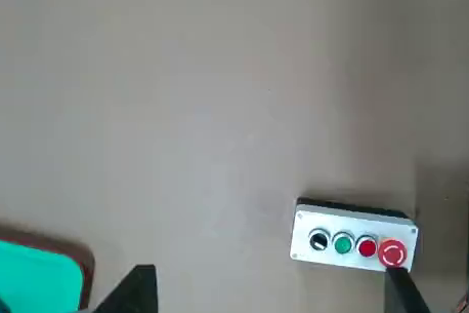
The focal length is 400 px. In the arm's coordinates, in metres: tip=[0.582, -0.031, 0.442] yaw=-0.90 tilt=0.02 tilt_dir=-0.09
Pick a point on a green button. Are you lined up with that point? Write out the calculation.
Green button: pixel (341, 245)
Spot straight below the gripper: (289, 145)
Gap right in the picture ~ 0.071 m
Gap up in the picture ~ -0.128 m
Picture right, in the arm's axes = (cos(yaw), sin(yaw)) = (cos(-0.90), sin(-0.90)) = (0.622, -0.783)
Picture up, in the arm's axes = (-sin(yaw), cos(yaw)) = (0.783, 0.622)
Move = gap right * picture right + gap up * picture up = 0.071 * (0.622, -0.783) + (-0.128) * (0.783, 0.622) = (-0.056, -0.135) m
Target = tip + move = (0.582, -0.031) + (-0.056, -0.135) = (0.526, -0.166) m
Distance to move = sqrt((-0.056)**2 + (-0.135)**2) = 0.146 m
Lined up (within 0.02 m)? 0.146 >= 0.02, so no
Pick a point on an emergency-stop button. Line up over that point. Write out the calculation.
Emergency-stop button: pixel (391, 251)
Spot straight below the gripper: (289, 145)
Gap right in the picture ~ 0.137 m
Gap up in the picture ~ -0.133 m
Picture right, in the arm's axes = (cos(yaw), sin(yaw)) = (cos(-0.90), sin(-0.90)) = (0.622, -0.783)
Picture up, in the arm's axes = (-sin(yaw), cos(yaw)) = (0.783, 0.622)
Move = gap right * picture right + gap up * picture up = 0.137 * (0.622, -0.783) + (-0.133) * (0.783, 0.622) = (-0.019, -0.190) m
Target = tip + move = (0.582, -0.031) + (-0.019, -0.190) = (0.563, -0.221) m
Distance to move = sqrt((-0.019)**2 + (-0.190)**2) = 0.191 m
Lined up to begin with (within 0.02 m)? 0.191 >= 0.02, so no
